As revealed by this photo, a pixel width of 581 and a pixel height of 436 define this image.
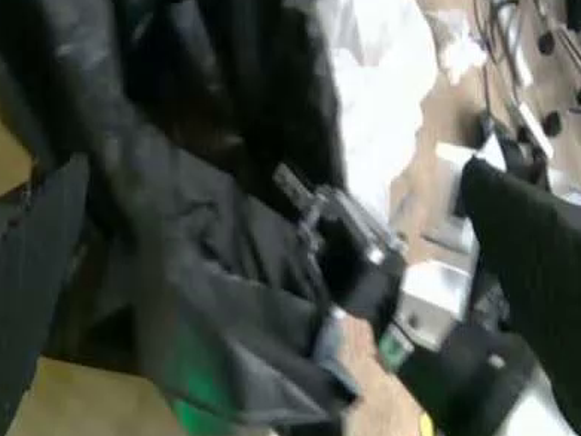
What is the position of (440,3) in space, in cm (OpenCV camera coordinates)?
(40.3, -43.5, 132.6)

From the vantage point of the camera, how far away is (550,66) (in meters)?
1.795

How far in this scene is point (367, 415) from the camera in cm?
75.5

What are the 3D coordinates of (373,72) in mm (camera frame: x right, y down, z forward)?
(134, -178, 792)

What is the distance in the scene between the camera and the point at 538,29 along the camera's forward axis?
176.4 centimetres

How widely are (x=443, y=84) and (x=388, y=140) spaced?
1.532 feet

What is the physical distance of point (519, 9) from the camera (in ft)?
5.410

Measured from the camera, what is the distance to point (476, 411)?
0.949ft

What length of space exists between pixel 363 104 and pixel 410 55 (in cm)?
12.9

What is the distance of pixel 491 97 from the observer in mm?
1408

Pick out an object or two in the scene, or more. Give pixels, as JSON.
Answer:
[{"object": "crumpled bag", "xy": [134, 81]}]

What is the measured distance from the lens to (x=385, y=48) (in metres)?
0.835

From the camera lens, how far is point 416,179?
1.019 metres
